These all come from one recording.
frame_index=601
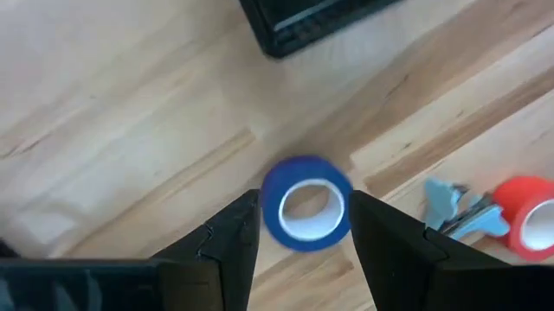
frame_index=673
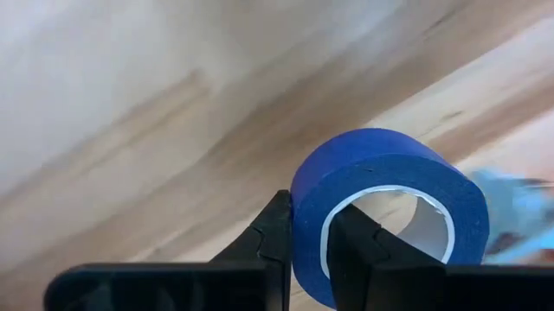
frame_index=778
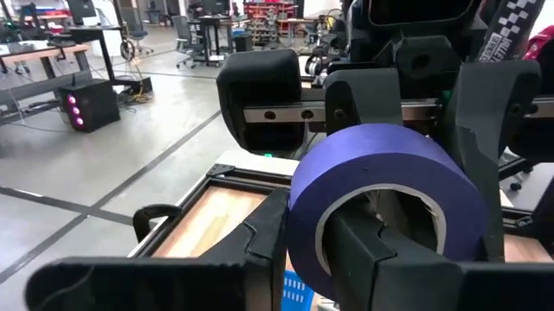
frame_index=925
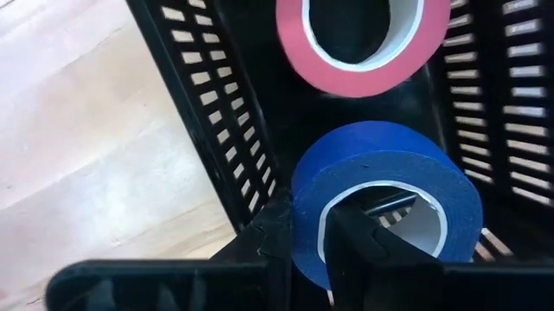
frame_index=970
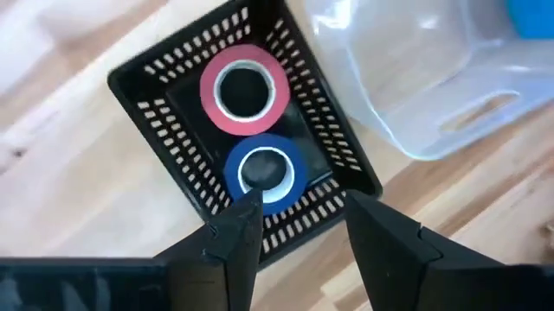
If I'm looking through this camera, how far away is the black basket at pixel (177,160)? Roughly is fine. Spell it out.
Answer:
Eighteen centimetres.
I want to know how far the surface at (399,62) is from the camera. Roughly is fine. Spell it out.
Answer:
Twenty-three centimetres.
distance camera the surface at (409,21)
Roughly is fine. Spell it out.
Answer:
Twenty-three centimetres.
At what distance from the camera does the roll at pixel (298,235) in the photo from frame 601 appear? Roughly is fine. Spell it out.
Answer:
Eighteen centimetres.
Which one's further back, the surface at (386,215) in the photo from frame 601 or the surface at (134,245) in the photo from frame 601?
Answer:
The surface at (134,245) in the photo from frame 601.
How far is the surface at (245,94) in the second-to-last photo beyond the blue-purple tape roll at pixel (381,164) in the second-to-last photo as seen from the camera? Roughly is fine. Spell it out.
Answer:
Five centimetres.
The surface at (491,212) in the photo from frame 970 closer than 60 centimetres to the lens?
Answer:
Yes.
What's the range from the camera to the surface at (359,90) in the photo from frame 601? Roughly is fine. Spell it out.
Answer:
Eighteen centimetres.
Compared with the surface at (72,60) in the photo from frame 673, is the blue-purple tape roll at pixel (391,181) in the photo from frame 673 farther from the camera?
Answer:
No.
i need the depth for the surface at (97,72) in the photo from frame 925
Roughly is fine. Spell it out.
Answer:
Thirteen centimetres.
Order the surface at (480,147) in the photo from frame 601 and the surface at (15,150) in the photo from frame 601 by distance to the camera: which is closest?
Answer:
The surface at (15,150) in the photo from frame 601.
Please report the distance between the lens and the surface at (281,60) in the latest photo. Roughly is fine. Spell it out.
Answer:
Twenty centimetres.
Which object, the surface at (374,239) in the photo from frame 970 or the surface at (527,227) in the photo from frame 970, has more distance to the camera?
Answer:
The surface at (527,227) in the photo from frame 970.
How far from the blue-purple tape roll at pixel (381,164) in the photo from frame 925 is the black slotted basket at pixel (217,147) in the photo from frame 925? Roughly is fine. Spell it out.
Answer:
Five centimetres.
